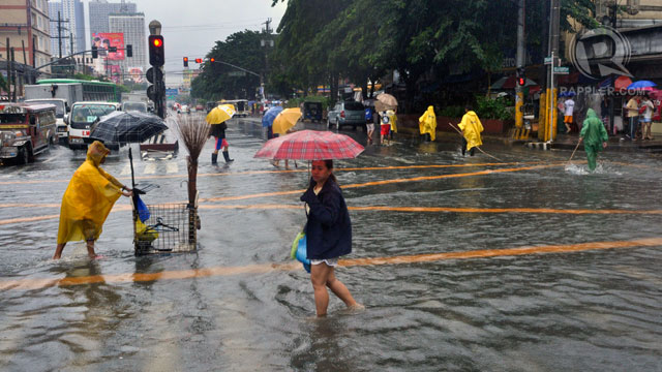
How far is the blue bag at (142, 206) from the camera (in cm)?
832.8
